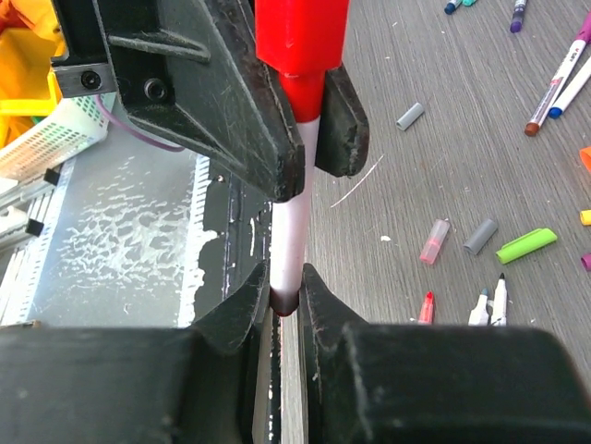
### How much do the fingers need to go left or right to get in line with the pen located at x=559, y=79, in m?
Right 0.241 m

### Compute the lateral displacement of the orange cap located at x=585, y=153 from the center of the fingertips. [m]
Right 0.235 m

